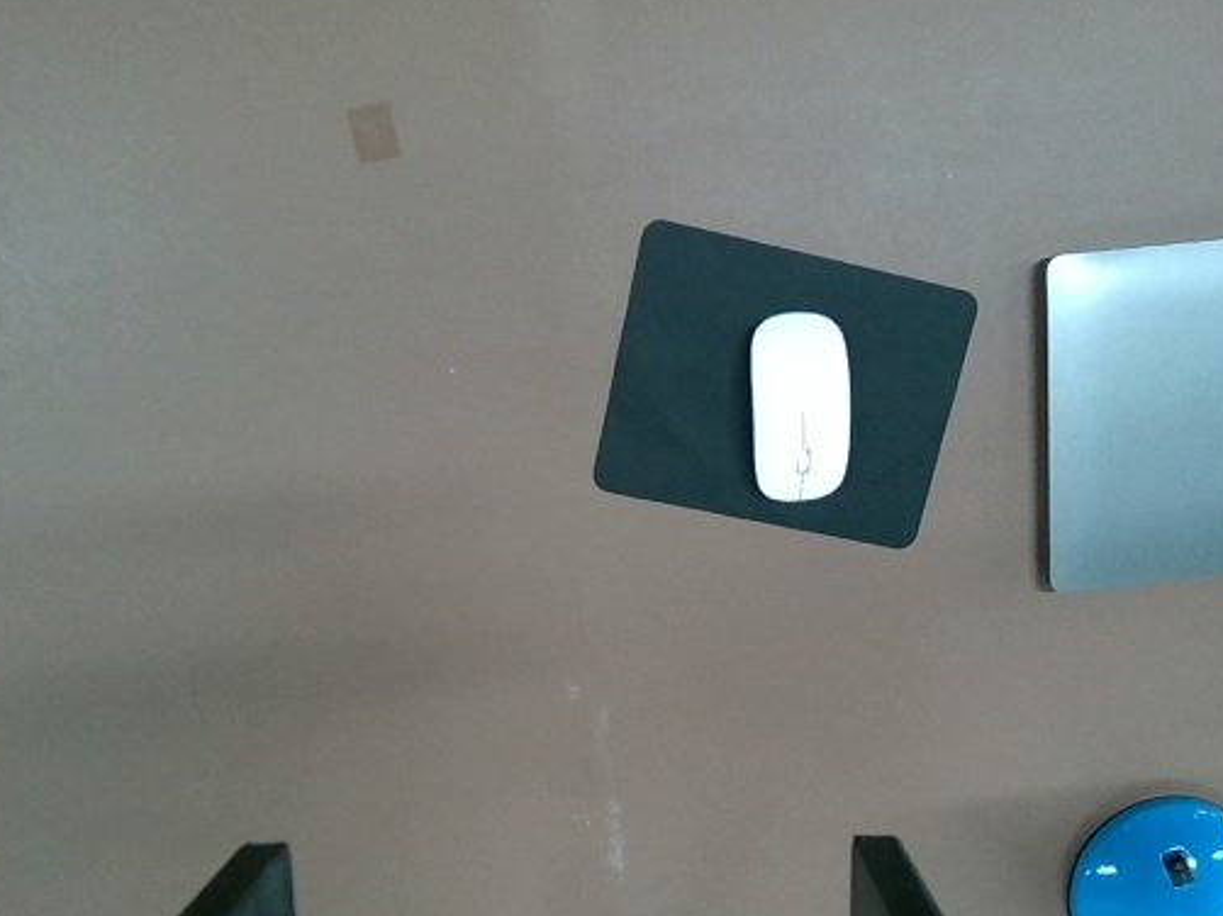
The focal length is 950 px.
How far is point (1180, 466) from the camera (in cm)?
59.5
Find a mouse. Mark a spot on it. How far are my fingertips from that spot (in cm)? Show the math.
Where the fingertips would meet: pixel (576, 857), depth ≈ 16.4 cm
Mouse: pixel (800, 361), depth ≈ 55.8 cm
Ahead = object depth - fingertip depth = 55.8 - 16.4 = 39.4 cm
Right of the fingertips ≈ 10.7 cm
Down from the fingertips ≈ -14.4 cm
Total distance = √(ahead² + right² + down²) = √(39.4² + 10.7² + (-14.4)²) = 43.3 cm
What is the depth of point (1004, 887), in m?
0.65
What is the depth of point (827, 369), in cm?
56.0
